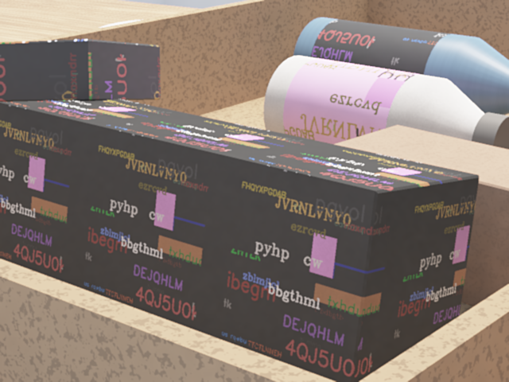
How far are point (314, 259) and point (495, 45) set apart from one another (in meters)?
0.517

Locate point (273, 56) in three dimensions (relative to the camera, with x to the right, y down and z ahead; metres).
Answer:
(0.014, -0.100, 0.837)

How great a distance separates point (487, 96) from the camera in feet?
2.340

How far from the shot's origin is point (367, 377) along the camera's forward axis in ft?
0.858

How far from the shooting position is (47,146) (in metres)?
0.467

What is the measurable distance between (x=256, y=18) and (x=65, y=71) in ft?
1.032

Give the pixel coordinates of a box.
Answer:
[79,71]

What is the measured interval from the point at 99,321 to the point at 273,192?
0.376ft

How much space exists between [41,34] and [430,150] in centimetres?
67.8

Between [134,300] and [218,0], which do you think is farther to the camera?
[218,0]

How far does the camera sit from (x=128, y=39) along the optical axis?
0.716 metres

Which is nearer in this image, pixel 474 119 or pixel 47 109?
pixel 47 109

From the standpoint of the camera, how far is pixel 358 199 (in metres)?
0.372

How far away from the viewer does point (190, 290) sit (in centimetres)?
42.3

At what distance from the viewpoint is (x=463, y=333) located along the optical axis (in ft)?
0.932

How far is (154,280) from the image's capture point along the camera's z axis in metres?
0.434

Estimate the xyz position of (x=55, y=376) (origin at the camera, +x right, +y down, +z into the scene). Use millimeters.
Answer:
(-56, 52, 314)

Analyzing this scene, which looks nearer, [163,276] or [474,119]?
[163,276]
